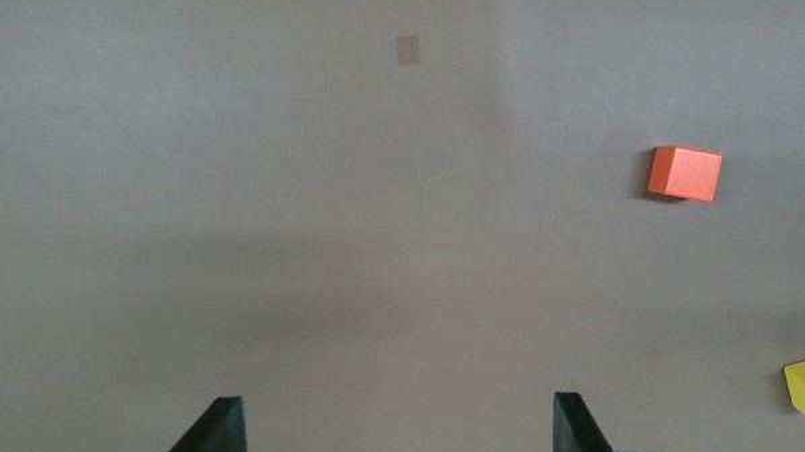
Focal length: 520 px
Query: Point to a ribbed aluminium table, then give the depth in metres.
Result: I don't see a ribbed aluminium table.
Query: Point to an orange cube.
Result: <684, 172>
